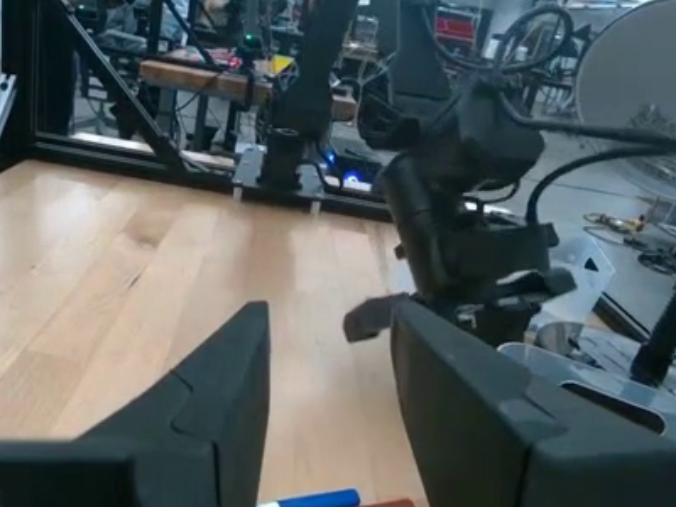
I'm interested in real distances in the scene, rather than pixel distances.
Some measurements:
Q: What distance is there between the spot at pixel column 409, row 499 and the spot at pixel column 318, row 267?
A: 305 millimetres.
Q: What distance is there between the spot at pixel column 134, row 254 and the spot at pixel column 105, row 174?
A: 227 millimetres.
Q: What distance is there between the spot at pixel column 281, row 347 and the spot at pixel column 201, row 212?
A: 276 millimetres.
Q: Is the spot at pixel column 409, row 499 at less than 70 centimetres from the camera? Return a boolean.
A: True
